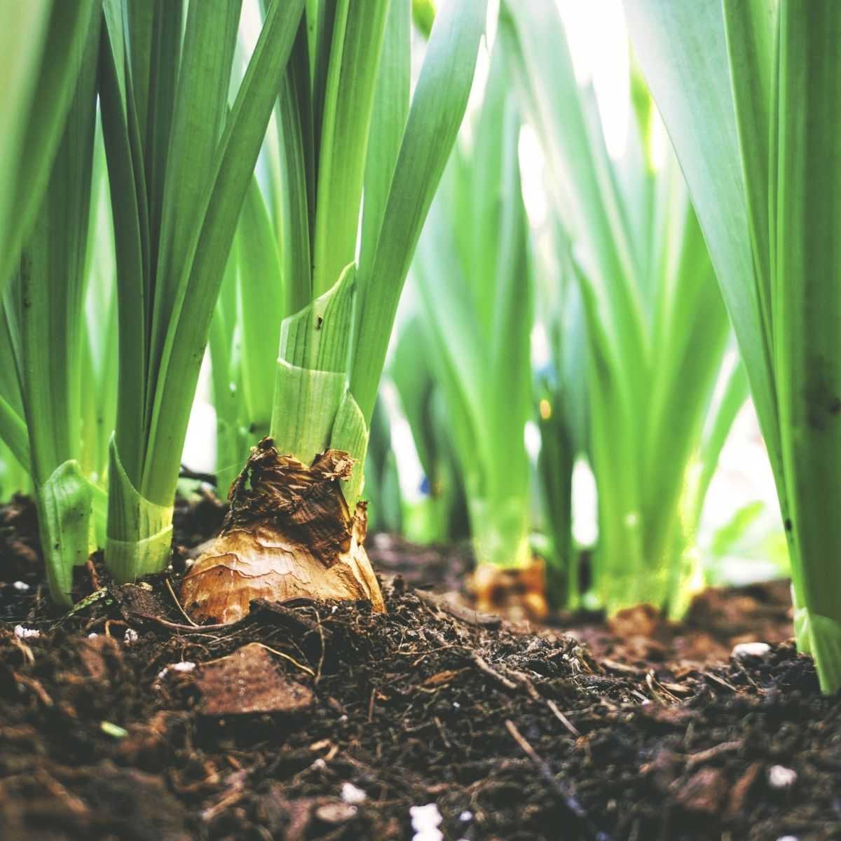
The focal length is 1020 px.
Prompt: Let me know the depth of the green plant seen at (484, 321).
[a] 63 centimeters [b] 40 centimeters [c] 99 centimeters [d] 156 centimeters
Response: b

Prompt: Give the depth of pixel (253, 617) relative to the camera.
[a] 11 centimeters [b] 22 centimeters
Response: b

Prompt: I need to know which of pixel (183, 343) and pixel (634, 141) is farther from the camera.
[a] pixel (634, 141) [b] pixel (183, 343)
Response: a

Prompt: Tell me the distance between the camera and pixel (294, 529).
[a] 23 centimeters [b] 11 centimeters
Response: a

Prompt: How far is the green plant seen at (484, 321) from pixel (183, 343)?
[a] 38 centimeters [b] 27 centimeters [c] 19 centimeters
Response: c

Prompt: Using depth, how far is pixel (253, 617) from pixel (634, 141)?
[a] 51 centimeters [b] 14 centimeters [c] 27 centimeters [d] 98 centimeters
Response: c

